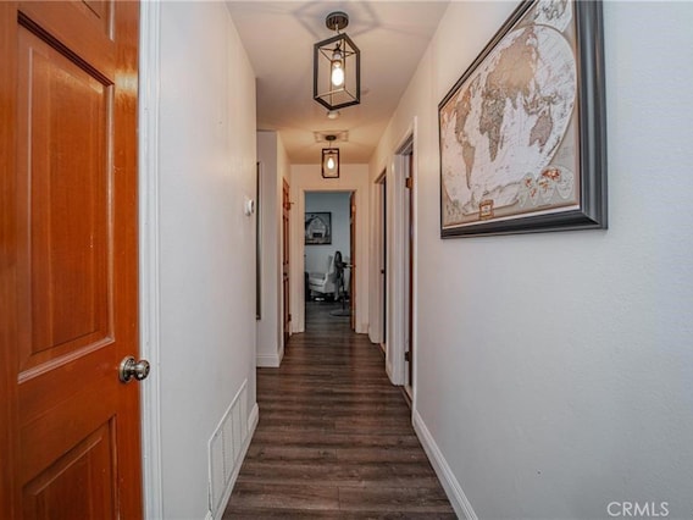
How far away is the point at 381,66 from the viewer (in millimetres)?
2349

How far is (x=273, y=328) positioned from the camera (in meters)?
3.56

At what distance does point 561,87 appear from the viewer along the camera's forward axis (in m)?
0.90

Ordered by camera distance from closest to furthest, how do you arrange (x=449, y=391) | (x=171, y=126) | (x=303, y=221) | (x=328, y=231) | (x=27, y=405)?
(x=27, y=405), (x=171, y=126), (x=449, y=391), (x=303, y=221), (x=328, y=231)

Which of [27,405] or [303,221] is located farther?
[303,221]

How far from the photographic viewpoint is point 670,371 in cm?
67

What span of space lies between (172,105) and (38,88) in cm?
53

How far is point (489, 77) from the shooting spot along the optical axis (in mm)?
1286

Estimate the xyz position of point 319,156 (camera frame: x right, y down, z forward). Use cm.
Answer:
(-37, -137, 456)

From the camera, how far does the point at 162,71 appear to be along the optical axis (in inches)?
41.7

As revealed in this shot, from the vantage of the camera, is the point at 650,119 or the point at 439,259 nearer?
the point at 650,119

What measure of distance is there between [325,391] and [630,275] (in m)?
2.61

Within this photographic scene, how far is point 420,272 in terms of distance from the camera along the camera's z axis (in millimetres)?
2326

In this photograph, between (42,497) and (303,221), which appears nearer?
(42,497)

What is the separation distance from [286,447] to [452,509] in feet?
3.29

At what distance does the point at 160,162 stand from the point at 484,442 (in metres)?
1.56

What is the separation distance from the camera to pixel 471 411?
1507mm

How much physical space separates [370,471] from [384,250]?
2.52 meters

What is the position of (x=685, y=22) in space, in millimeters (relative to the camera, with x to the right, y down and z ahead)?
(608, -426, 631)

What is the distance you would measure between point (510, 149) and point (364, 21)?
124 cm

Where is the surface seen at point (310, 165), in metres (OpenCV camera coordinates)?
(-0.52, -1.35, 4.90)

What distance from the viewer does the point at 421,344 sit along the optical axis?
2.28 metres

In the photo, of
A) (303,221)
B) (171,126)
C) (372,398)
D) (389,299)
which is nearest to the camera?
(171,126)
